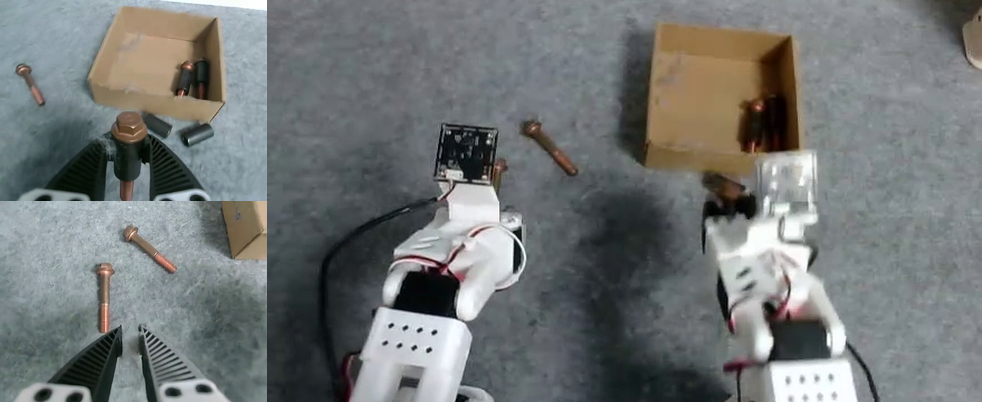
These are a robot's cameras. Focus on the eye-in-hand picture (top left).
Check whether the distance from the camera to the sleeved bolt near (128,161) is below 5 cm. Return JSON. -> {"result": false}
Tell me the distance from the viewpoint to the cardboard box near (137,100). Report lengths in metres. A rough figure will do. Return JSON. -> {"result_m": 0.23}
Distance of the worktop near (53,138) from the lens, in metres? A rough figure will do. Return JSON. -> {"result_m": 0.23}
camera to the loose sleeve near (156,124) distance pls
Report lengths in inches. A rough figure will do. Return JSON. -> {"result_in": 9}
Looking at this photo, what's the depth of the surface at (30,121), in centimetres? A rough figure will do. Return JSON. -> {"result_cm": 24}
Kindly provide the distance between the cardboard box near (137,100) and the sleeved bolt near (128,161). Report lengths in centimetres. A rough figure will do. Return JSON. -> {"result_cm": 12}
